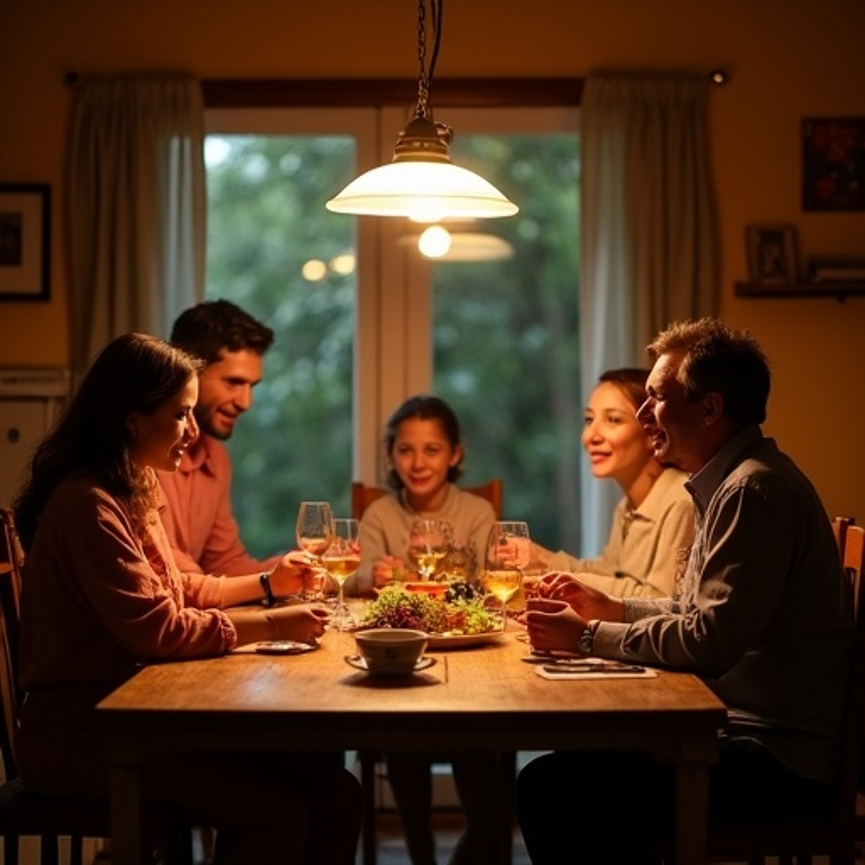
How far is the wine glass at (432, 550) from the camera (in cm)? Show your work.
Opposite edges: (426, 517), (426, 580)
Real span ≈ 14.8 cm
Span in pixels = 580 - 517 = 63 px
Focal length ≈ 1460 px
Distance from the camera = focal length × real span / span in pixels = 1460 × 14.8 / 63 = 343.0 cm
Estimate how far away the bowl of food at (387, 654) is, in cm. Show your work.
Opposite edges: (354, 637), (428, 637)
Real span ≈ 12.5 cm
Span in pixels = 428 - 354 = 74 px
Distance from the camera = focal length × real span / span in pixels = 1460 × 12.5 / 74 = 246.6 cm
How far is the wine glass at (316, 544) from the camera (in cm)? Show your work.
Opposite edges: (314, 501), (314, 600)
Real span ≈ 20.2 cm
Span in pixels = 600 - 501 = 99 px
Distance from the camera = focal length × real span / span in pixels = 1460 × 20.2 / 99 = 297.9 cm
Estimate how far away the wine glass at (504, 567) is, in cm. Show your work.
Opposite edges: (516, 521), (504, 627)
Real span ≈ 21.1 cm
Span in pixels = √((516 - 504)² + (627 - 521)²) = 107 px
Distance from the camera = focal length × real span / span in pixels = 1460 × 21.1 / 107 = 287.9 cm
